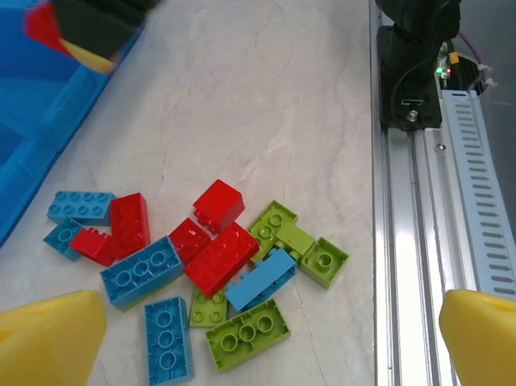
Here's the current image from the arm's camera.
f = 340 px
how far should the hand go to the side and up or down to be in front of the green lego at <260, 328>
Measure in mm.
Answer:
Left 8 millimeters and down 152 millimeters.
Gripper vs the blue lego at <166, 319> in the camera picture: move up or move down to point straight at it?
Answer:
Down.
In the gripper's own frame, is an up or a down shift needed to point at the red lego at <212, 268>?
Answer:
Down.
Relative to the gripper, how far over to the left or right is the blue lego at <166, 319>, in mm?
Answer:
Left 87 millimeters.
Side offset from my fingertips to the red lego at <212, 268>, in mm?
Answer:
Left 50 millimeters.
